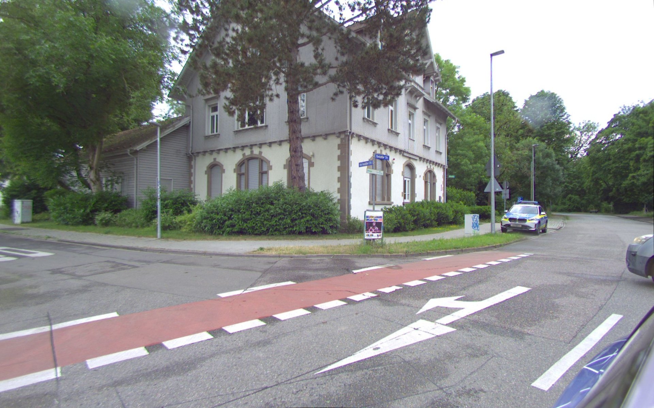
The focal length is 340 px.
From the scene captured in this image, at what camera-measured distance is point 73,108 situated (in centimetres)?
1821

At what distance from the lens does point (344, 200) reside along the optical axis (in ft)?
53.5

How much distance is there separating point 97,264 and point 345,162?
35.4 ft

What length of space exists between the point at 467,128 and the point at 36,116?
4759 cm

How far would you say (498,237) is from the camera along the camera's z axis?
14524mm

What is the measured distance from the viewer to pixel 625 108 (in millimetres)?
76352

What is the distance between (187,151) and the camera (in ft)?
77.8

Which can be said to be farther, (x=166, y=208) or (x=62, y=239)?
(x=166, y=208)

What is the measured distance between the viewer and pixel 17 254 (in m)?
10.6

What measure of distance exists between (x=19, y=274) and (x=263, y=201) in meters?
7.74

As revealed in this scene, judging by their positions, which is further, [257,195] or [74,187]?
[74,187]

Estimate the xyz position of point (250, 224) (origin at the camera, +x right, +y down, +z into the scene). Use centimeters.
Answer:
(-286, 93, 1350)

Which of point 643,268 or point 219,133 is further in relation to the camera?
point 219,133

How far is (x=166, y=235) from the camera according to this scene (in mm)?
13680

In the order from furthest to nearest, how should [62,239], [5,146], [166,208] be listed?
[5,146] → [166,208] → [62,239]

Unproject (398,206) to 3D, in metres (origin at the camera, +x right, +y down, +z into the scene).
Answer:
(4.22, 0.35, 18.90)

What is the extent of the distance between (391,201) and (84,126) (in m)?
18.3

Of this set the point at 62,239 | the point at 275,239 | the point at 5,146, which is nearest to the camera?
the point at 275,239

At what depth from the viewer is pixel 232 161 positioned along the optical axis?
21165mm

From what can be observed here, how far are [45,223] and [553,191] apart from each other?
56.0 m

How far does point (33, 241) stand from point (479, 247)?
17.4 m

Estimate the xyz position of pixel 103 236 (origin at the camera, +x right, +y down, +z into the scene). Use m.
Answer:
(-9.52, 1.53, 14.65)

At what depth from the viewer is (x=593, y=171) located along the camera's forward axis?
245 feet
